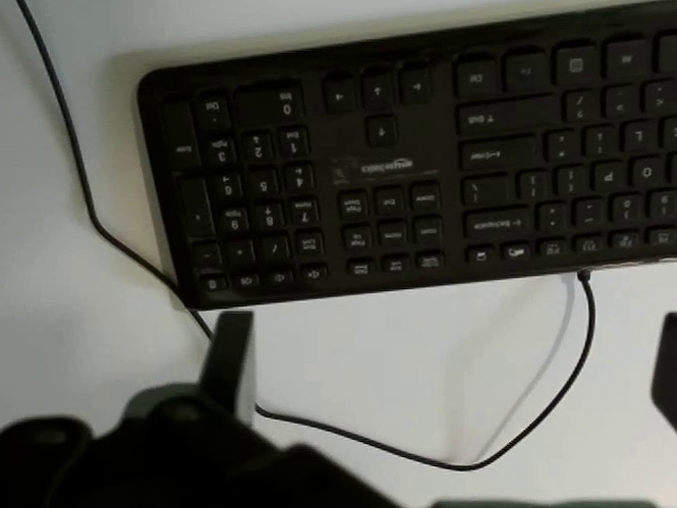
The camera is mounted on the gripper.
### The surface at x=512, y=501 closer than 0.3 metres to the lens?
no

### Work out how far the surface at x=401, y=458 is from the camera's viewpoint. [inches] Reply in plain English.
The surface at x=401, y=458 appears at a camera distance of 20.1 inches.

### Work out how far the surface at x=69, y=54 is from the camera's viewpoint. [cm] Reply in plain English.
Measured from the camera, the surface at x=69, y=54 is 38.1 centimetres away.

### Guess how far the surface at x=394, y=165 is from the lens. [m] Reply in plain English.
Looking through the camera, the surface at x=394, y=165 is about 0.389 metres away.

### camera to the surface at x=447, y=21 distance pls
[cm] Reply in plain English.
From the viewpoint of this photo, the surface at x=447, y=21 is 37.4 centimetres away.

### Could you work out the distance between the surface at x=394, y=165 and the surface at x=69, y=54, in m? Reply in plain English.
Straight-line distance, the surface at x=394, y=165 to the surface at x=69, y=54: 0.177 metres.

